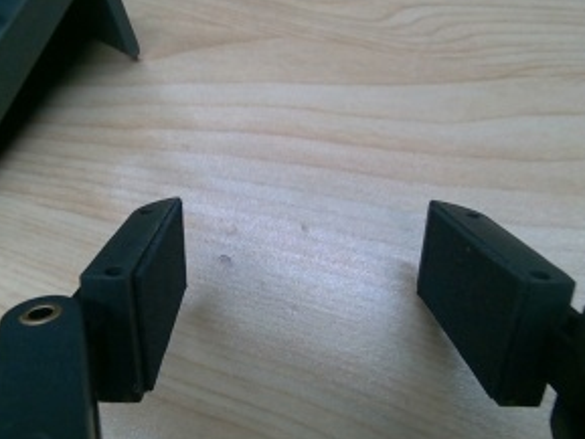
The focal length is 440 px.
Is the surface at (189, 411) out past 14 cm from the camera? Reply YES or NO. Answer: NO
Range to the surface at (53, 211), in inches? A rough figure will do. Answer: 5 in
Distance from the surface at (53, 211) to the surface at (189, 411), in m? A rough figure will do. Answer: 0.07 m
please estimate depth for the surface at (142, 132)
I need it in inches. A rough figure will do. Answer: 5 in
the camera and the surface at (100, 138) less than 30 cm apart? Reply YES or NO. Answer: YES
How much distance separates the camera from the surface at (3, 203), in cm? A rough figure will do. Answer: 13 cm
